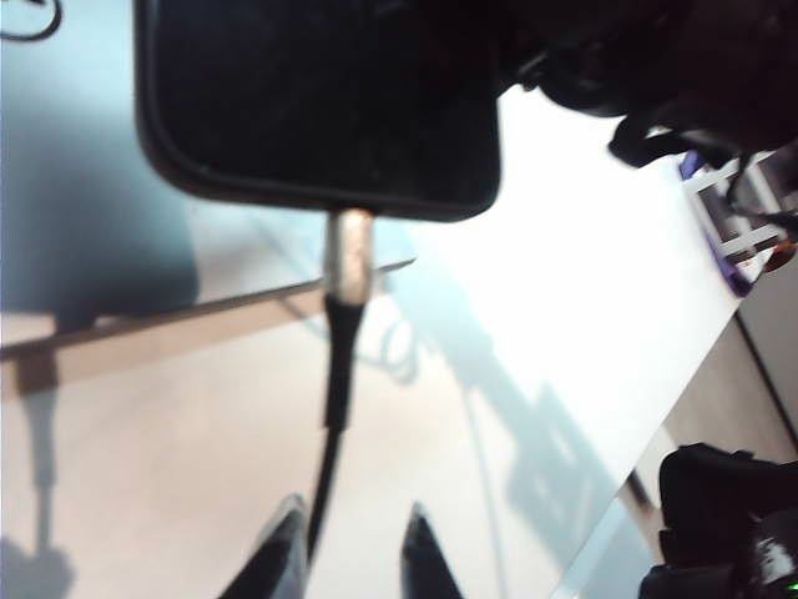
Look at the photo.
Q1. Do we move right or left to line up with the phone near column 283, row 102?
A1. left

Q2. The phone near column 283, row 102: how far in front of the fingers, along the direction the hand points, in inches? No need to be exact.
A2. 2

